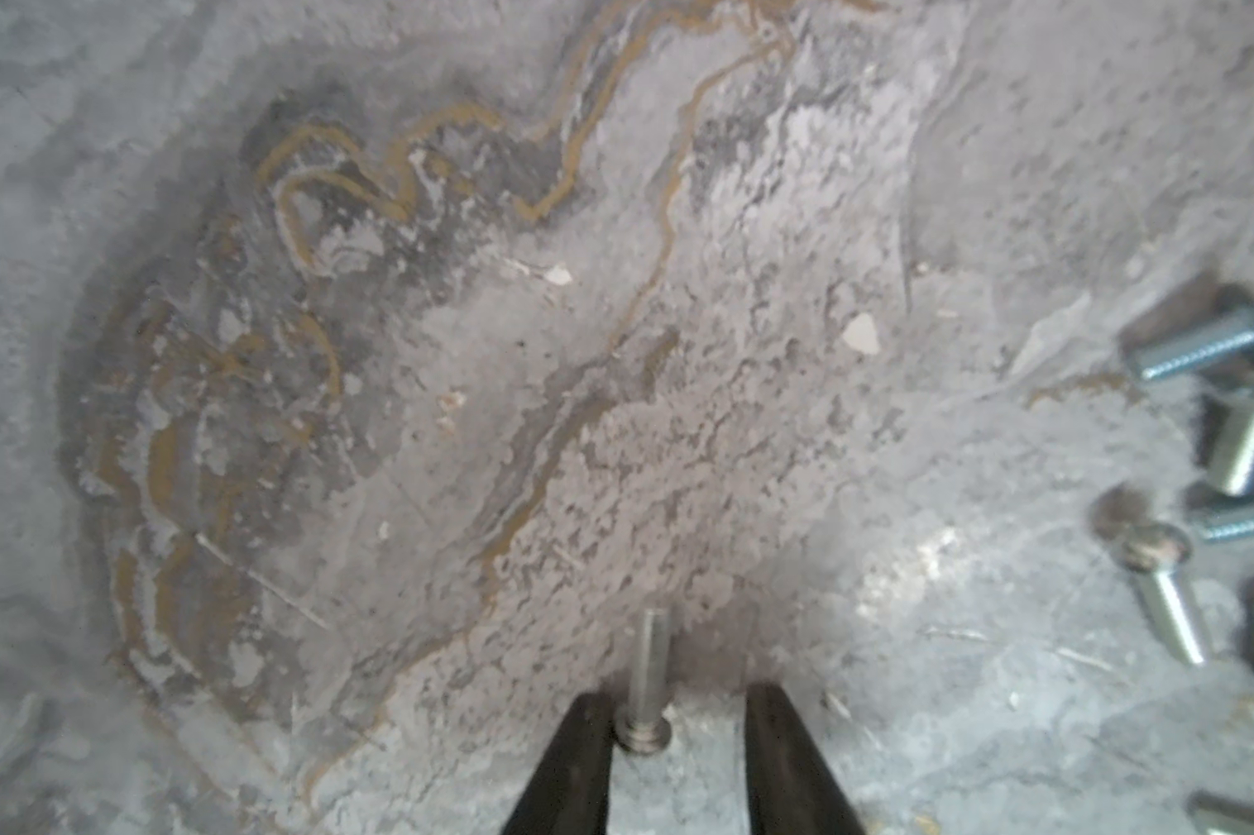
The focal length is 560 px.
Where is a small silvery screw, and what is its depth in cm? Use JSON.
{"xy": [1152, 553], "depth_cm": 8.1}
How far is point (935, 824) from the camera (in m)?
0.092
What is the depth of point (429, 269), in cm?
7.8
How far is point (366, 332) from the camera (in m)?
0.080
